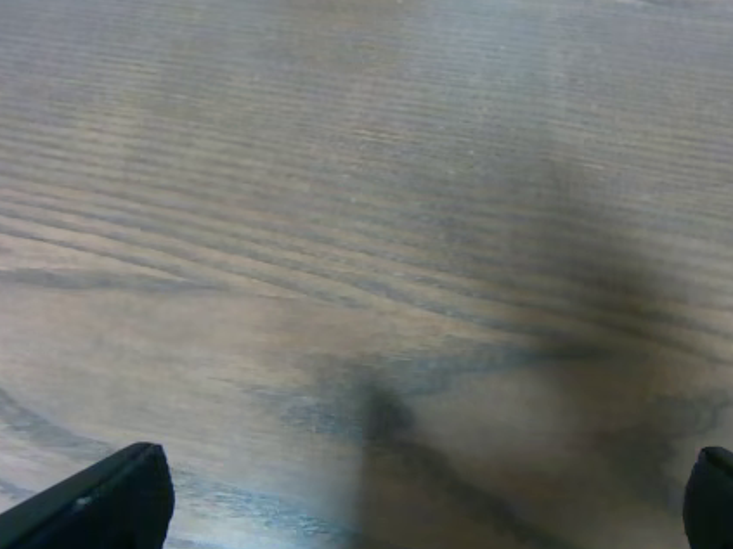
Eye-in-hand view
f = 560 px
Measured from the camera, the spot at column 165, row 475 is 10.1cm away.
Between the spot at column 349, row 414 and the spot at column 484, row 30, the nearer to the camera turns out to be the spot at column 349, row 414.
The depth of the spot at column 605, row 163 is 22.4cm.
